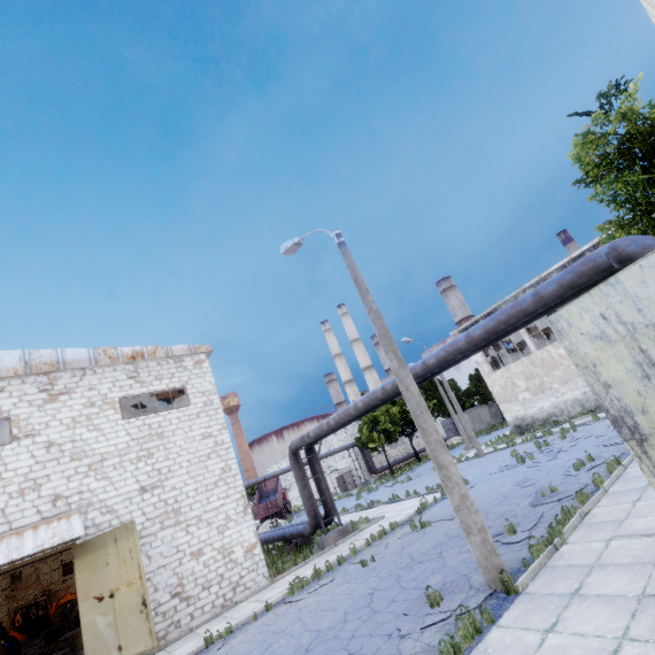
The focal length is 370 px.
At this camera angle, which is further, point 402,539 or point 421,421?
point 402,539

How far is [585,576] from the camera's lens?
6245 mm

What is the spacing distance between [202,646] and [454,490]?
9.33 meters

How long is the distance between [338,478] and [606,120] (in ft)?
157

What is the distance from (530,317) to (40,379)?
18.3 meters

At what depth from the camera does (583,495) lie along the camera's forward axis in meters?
9.45

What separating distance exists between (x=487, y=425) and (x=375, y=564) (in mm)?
45434

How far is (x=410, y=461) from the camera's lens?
46557 mm

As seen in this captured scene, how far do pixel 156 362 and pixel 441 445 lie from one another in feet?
48.3

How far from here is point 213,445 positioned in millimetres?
17391

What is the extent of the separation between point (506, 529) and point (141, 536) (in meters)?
13.1

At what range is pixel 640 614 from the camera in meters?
4.82

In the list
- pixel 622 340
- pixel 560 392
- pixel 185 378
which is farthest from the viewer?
pixel 560 392

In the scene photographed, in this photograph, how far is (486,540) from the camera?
23.8 feet

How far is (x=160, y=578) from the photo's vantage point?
552 inches

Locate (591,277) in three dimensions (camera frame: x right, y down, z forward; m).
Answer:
(5.97, -1.12, 8.14)

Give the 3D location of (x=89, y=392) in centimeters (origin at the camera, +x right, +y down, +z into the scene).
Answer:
(-1012, 278, 1594)

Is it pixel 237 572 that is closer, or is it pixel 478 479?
pixel 237 572

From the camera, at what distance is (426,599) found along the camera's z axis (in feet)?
24.4

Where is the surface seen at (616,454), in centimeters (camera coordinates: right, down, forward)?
(1034, 455, 1279)

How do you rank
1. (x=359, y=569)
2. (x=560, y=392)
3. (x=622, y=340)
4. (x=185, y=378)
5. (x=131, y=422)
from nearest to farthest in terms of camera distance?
(x=622, y=340)
(x=359, y=569)
(x=131, y=422)
(x=185, y=378)
(x=560, y=392)

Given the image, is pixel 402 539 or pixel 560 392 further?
pixel 560 392

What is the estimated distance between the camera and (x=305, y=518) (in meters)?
36.7
